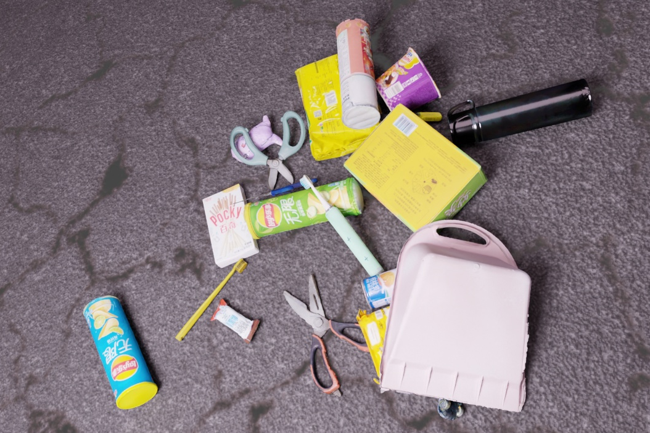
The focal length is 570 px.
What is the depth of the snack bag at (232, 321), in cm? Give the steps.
Edges: (215, 309), (254, 332)
Real span across the line of sight ≈ 8.2 cm
Span in the image = sqrt((254 - 215)^2 + (332 - 309)^2) = 45 px
Depth = focal length * real span / span in the image = 570 * 8.2 / 45 = 103.9 cm
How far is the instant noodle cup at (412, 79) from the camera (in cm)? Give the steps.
Edges: (407, 49), (438, 98)
Real span across the line of sight ≈ 11.3 cm
Span in the image = sqrt((438 - 407)^2 + (98 - 49)^2) = 58 px
Depth = focal length * real span / span in the image = 570 * 11.3 / 58 = 111.1 cm
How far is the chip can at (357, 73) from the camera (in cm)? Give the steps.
Edges: (348, 19), (362, 129)
Real span across the line of sight ≈ 21.0 cm
Span in the image = sqrt((362 - 348)^2 + (129 - 19)^2) = 111 px
Depth = focal length * real span / span in the image = 570 * 21.0 / 111 = 107.8 cm
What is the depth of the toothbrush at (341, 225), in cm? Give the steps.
Edges: (304, 175), (378, 274)
Real span across the line of sight ≈ 21.8 cm
Span in the image = sqrt((378 - 304)^2 + (274 - 175)^2) = 124 px
Depth = focal length * real span / span in the image = 570 * 21.8 / 124 = 100.2 cm
